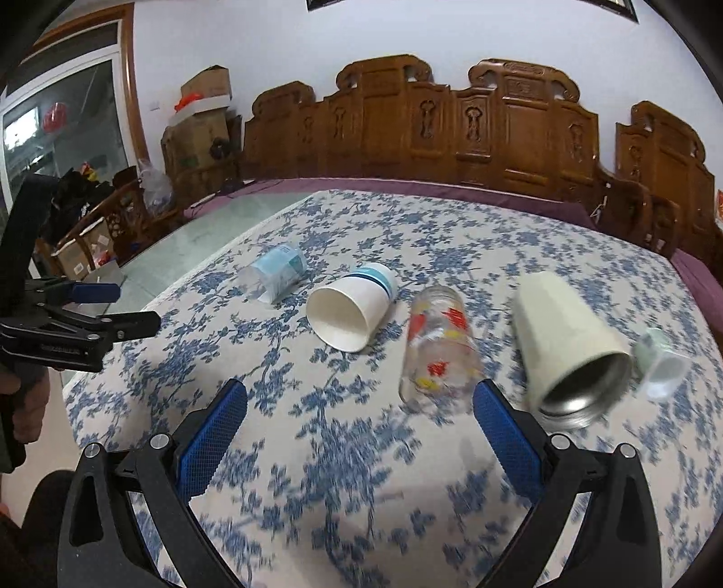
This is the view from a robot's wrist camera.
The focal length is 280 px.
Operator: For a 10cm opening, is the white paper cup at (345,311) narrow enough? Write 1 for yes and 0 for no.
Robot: 1
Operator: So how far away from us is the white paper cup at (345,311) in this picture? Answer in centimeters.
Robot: 25.2cm
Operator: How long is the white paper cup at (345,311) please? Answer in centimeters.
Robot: 9.6cm
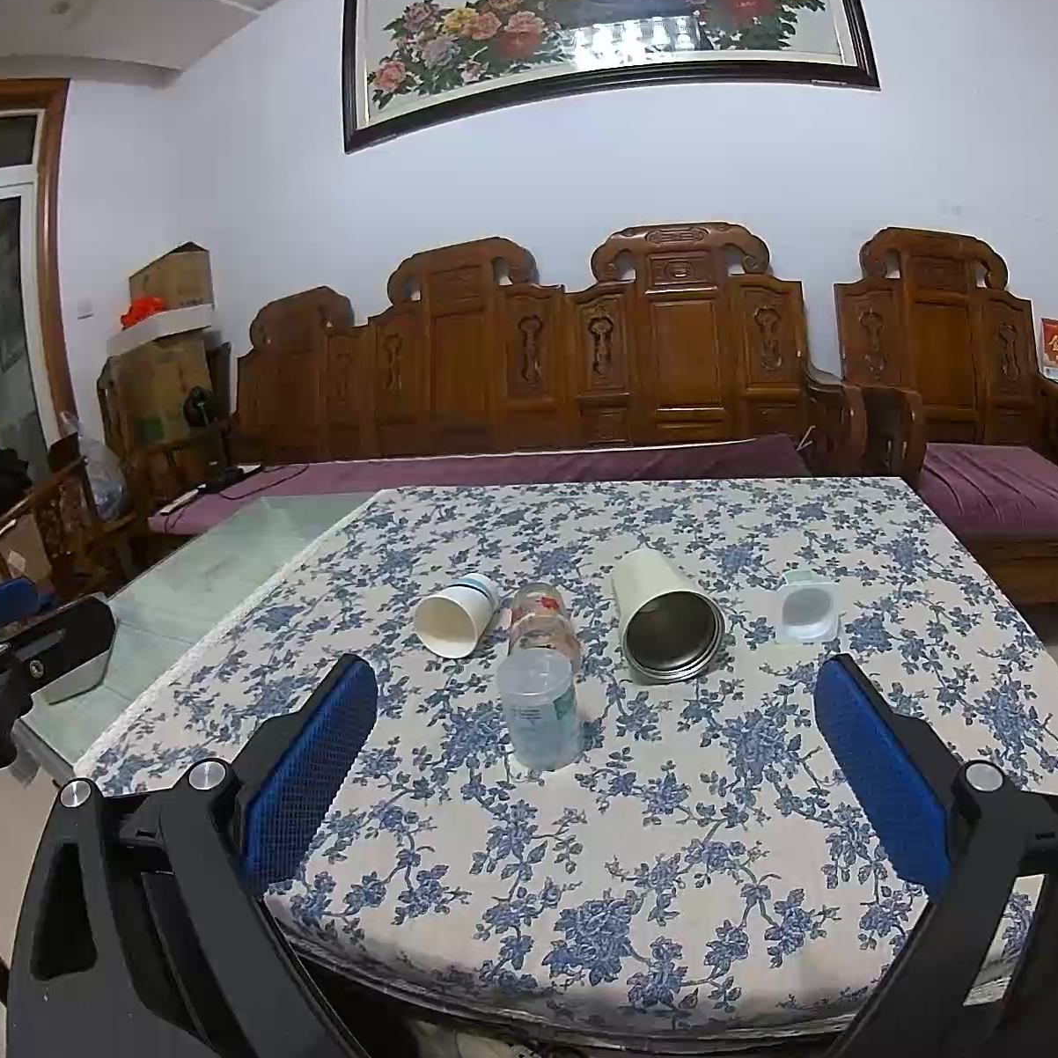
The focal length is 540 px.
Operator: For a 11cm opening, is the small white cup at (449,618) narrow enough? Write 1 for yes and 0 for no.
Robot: 1
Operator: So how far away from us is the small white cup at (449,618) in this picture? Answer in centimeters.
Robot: 51.3cm
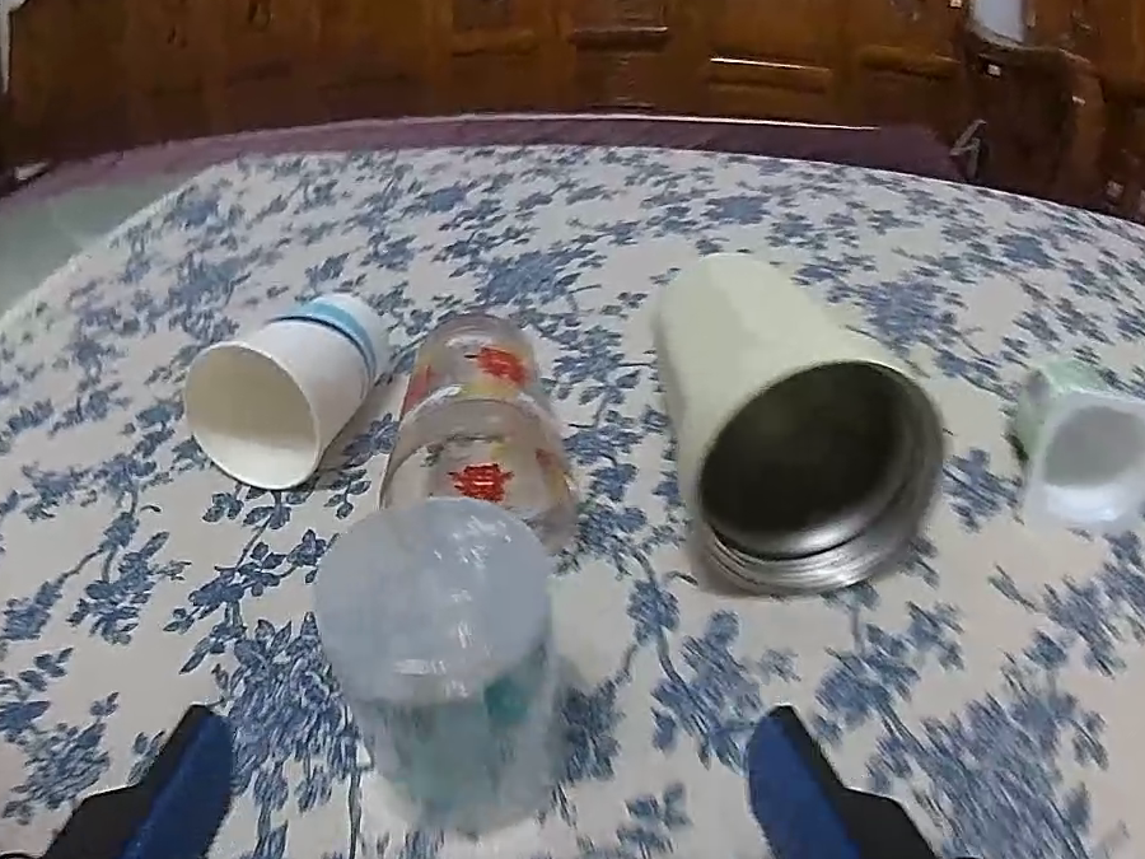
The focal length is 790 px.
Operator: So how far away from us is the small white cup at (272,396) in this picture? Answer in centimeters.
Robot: 31.2cm
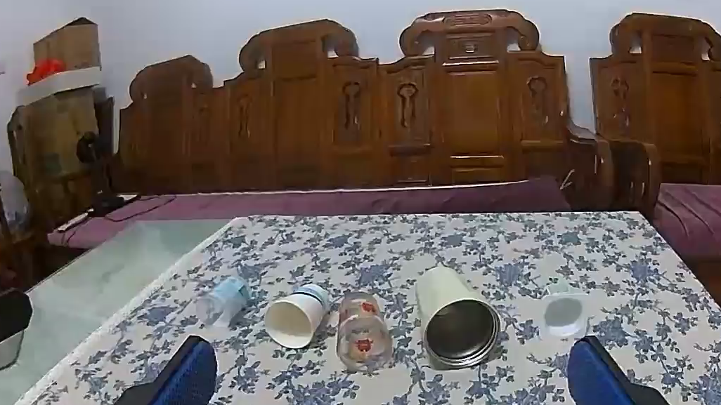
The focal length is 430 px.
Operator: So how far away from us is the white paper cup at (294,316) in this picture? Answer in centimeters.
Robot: 54.3cm
